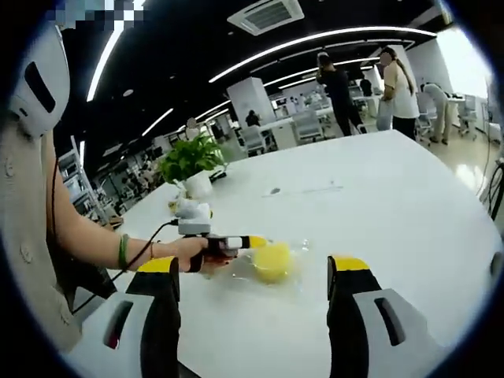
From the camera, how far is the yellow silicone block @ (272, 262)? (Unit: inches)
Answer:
11.0
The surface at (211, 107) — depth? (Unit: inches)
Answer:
201.2
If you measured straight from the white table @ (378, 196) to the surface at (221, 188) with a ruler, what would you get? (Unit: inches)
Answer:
28.9
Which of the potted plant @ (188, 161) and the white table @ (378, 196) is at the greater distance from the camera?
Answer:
potted plant
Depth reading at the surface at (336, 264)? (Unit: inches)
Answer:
3.1
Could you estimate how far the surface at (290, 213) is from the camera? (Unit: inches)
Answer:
18.3
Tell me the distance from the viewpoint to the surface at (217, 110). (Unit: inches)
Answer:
203.3
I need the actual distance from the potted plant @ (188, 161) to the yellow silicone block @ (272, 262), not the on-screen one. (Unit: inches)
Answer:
24.7
